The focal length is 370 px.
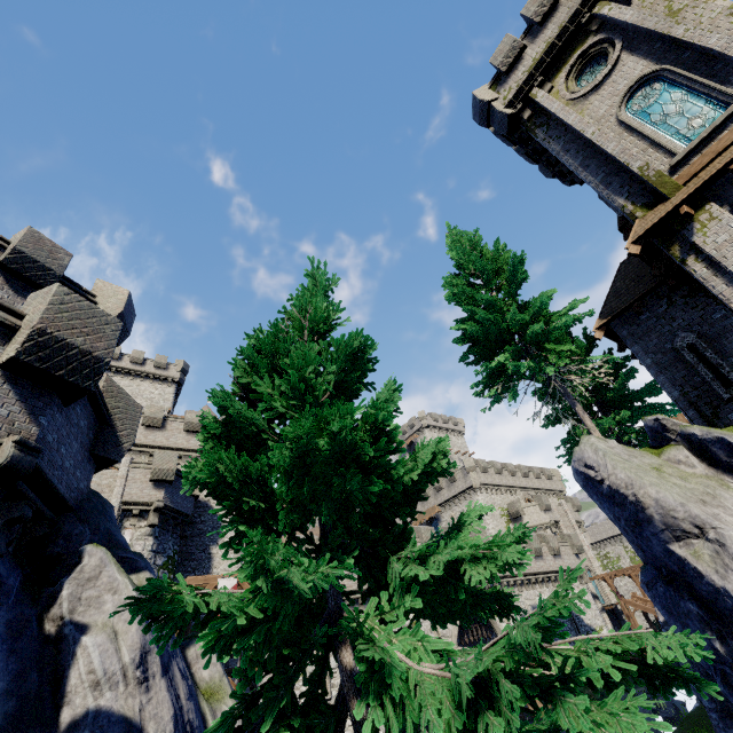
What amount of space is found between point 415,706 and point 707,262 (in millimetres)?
13404

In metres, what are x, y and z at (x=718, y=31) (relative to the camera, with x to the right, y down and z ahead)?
(11.34, -10.78, 11.80)

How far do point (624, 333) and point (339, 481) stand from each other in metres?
15.4

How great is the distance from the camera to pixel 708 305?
12727mm

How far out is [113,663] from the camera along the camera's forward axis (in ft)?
17.9

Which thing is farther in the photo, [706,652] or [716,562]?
[716,562]

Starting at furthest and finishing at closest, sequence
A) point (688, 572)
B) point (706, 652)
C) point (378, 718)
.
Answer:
point (688, 572)
point (378, 718)
point (706, 652)

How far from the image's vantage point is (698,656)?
225 cm

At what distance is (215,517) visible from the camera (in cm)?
2794

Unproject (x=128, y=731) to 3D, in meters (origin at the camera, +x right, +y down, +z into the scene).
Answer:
(-3.20, 4.91, 4.94)

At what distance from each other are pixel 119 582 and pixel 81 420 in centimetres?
368

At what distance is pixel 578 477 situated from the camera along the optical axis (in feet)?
34.8

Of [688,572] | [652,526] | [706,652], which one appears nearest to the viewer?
[706,652]

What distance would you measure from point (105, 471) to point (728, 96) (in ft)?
107

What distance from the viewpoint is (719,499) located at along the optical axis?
24.5 ft

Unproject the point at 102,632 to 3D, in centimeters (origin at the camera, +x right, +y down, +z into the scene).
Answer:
(-412, 415, 571)

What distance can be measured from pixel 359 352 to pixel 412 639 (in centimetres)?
424

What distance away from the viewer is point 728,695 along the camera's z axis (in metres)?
6.80

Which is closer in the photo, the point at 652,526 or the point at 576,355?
the point at 652,526

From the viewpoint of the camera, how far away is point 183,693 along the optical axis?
21.2ft

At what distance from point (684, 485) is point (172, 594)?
990cm

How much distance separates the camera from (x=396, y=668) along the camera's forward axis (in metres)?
3.19

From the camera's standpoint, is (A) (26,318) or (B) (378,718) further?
(A) (26,318)
